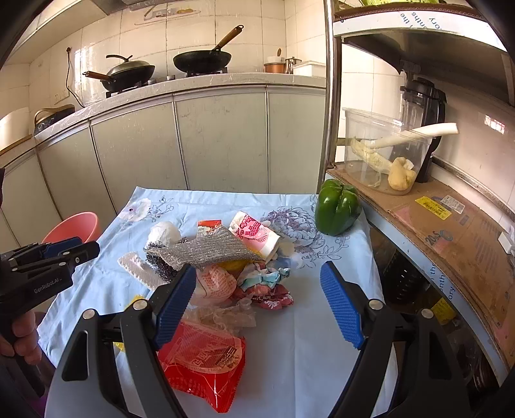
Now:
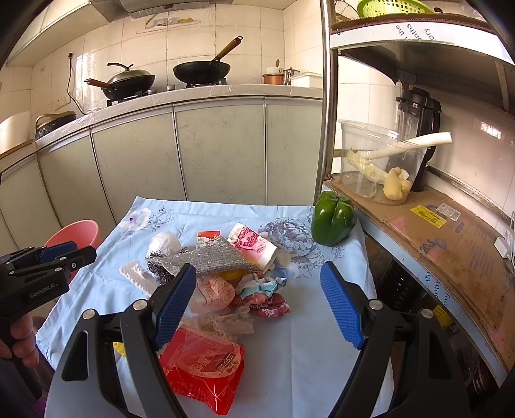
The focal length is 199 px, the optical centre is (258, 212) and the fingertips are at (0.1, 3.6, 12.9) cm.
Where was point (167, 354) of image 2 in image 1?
[165, 348]
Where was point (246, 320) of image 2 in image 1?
[247, 312]
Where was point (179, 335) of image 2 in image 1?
[178, 328]
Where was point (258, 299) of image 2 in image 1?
[260, 290]
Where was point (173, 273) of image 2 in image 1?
[171, 264]
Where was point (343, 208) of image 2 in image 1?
[348, 197]
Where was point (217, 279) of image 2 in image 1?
[217, 269]
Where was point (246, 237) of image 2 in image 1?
[248, 226]
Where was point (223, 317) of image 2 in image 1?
[224, 309]
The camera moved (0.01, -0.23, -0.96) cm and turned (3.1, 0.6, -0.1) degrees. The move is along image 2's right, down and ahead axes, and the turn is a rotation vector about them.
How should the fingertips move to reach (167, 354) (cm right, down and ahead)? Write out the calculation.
Match in image 1: (165, 348)
Lens distortion: too large to triangulate
Estimated depth: about 13.5 cm
Right of the camera: about -8.5 cm
Down from the camera: about 13.2 cm
From the fingertips = (right, down, depth) - fingertips = (-8.5, 13.2, 13.5) - (0.1, 3.6, 12.9) = (-8.6, 9.6, 0.6) cm
Between the fingers? no
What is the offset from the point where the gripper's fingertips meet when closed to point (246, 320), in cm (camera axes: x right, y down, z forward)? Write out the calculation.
Match in image 1: (247, 312)
Lens distortion: too large to triangulate
Estimated depth: about 19.2 cm
Right of the camera: about -1.3 cm
Down from the camera: about 11.7 cm
From the fingertips = (right, down, depth) - fingertips = (-1.3, 11.7, 19.2) - (0.1, 3.6, 12.9) = (-1.4, 8.1, 6.3) cm
Between the fingers? no
